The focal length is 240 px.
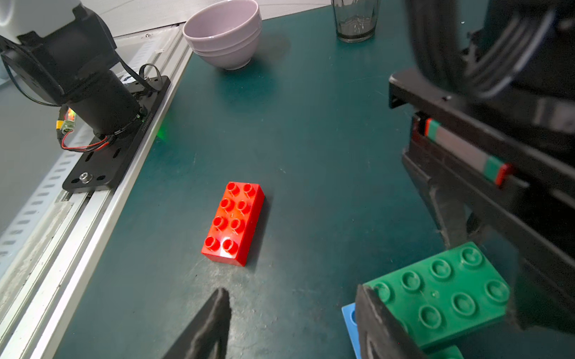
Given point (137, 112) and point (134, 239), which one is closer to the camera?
point (134, 239)

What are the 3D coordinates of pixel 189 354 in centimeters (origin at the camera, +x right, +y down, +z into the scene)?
(-2.8, 4.7, 7.0)

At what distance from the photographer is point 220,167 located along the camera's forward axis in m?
0.269

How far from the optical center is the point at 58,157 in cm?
32.7

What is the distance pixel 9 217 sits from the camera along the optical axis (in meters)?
0.279

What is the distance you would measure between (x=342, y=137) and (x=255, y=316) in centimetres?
18.3

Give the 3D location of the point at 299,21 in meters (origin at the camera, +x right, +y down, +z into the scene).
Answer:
(0.022, -0.286, 0.449)

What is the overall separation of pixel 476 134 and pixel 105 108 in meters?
0.353

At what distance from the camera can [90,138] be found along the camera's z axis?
0.335m

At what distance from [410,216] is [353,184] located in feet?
0.175

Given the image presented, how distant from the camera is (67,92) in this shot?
236mm

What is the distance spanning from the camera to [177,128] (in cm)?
32.0

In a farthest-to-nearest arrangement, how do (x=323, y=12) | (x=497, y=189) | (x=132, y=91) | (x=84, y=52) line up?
(x=323, y=12), (x=132, y=91), (x=84, y=52), (x=497, y=189)

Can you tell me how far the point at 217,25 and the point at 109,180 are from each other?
28.2 centimetres

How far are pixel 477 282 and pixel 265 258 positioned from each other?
5.54 inches

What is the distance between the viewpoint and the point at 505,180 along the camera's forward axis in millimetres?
72

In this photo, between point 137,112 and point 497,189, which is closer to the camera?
point 497,189

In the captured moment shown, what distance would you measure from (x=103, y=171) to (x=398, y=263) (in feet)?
1.071

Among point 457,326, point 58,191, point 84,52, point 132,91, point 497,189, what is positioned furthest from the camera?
point 132,91

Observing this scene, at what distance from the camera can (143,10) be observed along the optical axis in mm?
513

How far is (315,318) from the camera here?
0.175 m

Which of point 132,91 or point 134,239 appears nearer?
point 134,239

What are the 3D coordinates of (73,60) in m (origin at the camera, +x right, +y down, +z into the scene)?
(-0.213, -0.111, 0.226)
